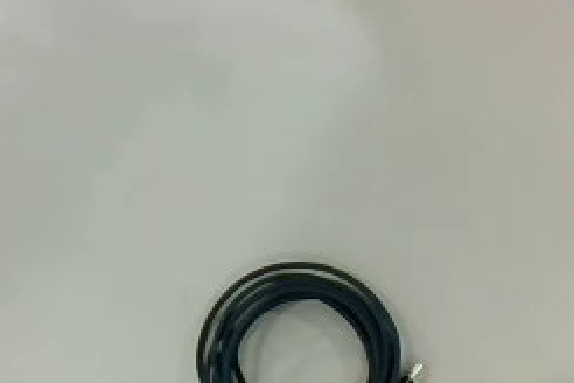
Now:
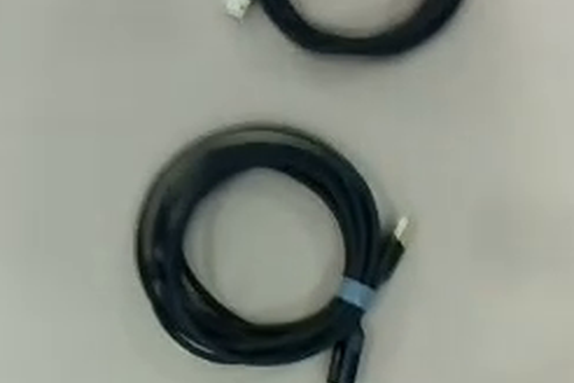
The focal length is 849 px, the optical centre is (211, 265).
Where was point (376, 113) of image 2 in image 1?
[416, 276]
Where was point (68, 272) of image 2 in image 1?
[138, 344]
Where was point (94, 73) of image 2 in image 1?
[197, 190]
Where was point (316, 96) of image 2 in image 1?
[371, 252]
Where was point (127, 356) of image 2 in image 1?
out of view
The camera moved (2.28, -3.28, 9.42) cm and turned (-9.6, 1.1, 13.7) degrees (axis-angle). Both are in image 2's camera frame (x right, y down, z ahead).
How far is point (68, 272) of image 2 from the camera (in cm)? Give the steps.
Same point in image 1: (138, 344)
Lens distortion: small
Without the rotation = (138, 344) rotated by (9.6, -1.1, -13.7) degrees = (126, 220)
Shift in x = 126 − 68 = 58 px
Pixels from centre = 126 − 211 = -85 px
Depth = (focal length × move right − pixels from centre × move ahead) ÷ shift = (849 × 2.28 − (-85) × 9.42) ÷ 58 = (1935.72 − (-800.7)) ÷ 58 = 2736.42 ÷ 58 = 47.2 cm
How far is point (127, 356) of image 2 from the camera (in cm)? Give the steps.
Same point in image 1: out of view, so can't triangulate
Depth ≈ 45.6 cm
